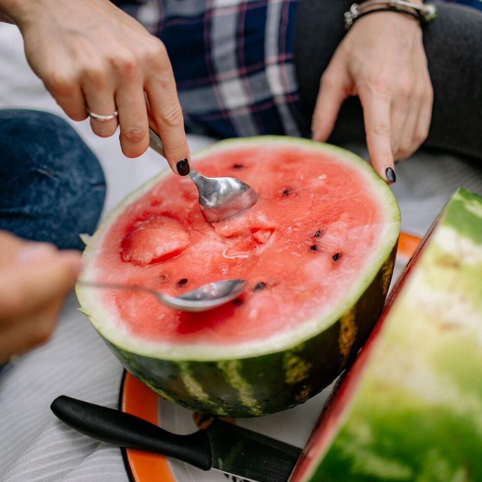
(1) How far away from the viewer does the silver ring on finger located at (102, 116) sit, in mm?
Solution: 441 millimetres
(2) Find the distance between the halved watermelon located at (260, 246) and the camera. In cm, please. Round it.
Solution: 47 centimetres
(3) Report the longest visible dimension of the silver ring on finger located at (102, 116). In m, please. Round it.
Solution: 0.02 metres
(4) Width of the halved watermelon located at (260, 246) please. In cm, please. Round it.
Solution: 21 centimetres
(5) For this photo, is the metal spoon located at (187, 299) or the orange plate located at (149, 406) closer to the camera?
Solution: the metal spoon
